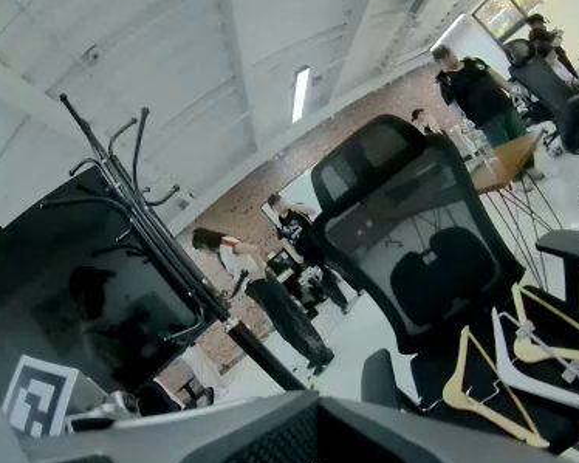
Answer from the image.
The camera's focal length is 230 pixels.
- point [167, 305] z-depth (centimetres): 66.2
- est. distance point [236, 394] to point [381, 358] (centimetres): 303.2
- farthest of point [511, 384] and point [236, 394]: point [236, 394]
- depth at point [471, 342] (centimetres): 52.5
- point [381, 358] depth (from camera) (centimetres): 51.4
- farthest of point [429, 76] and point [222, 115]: point [429, 76]
